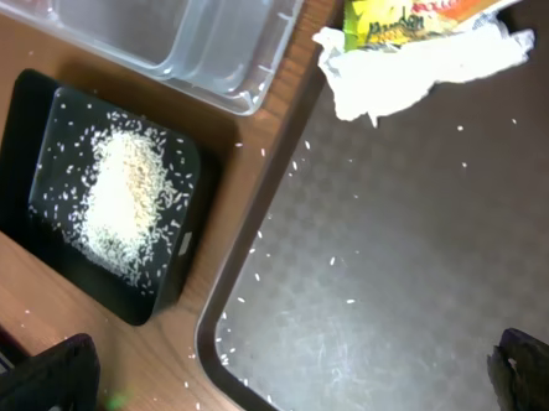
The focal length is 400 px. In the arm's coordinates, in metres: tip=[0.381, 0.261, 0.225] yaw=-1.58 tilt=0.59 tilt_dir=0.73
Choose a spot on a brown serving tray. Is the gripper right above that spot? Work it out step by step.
Brown serving tray: pixel (450, 234)
Going straight down, the gripper lands at: (415, 265)
Gap right in the image: about 0.025 m
Gap up in the image: about 0.024 m
Image right, in the arm's axes = (cos(yaw), sin(yaw)) = (cos(-1.58), sin(-1.58)) = (-0.009, -1.000)
Image up, in the arm's axes = (-sin(yaw), cos(yaw)) = (1.000, -0.009)
Move = gap right * image right + gap up * image up = 0.025 * (-0.009, -1.000) + 0.024 * (1.000, -0.009) = (0.024, -0.025) m
Goal = tip + move = (0.381, 0.261) + (0.024, -0.025) = (0.405, 0.236) m
Distance to move = sqrt(0.024^2 + (-0.025)^2) = 0.035 m
Lined up (within 0.02 m)? 0.035 >= 0.02, so no
